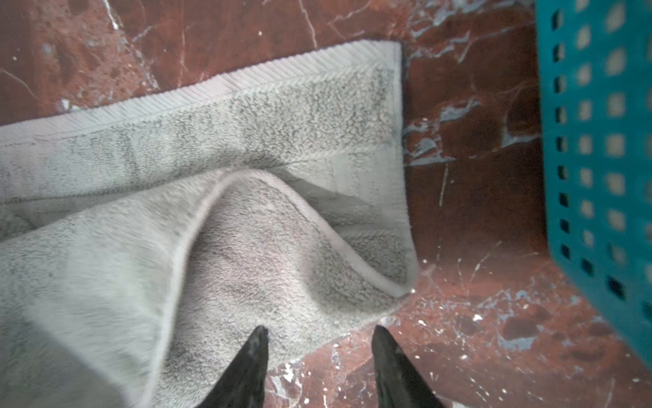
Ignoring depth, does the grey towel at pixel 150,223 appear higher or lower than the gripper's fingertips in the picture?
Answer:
higher
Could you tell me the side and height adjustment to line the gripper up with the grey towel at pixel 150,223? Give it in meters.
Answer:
0.087 m to the left, 0.025 m up
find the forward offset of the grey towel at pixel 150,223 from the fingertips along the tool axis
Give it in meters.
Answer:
0.043 m
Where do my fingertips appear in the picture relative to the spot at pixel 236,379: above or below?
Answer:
above
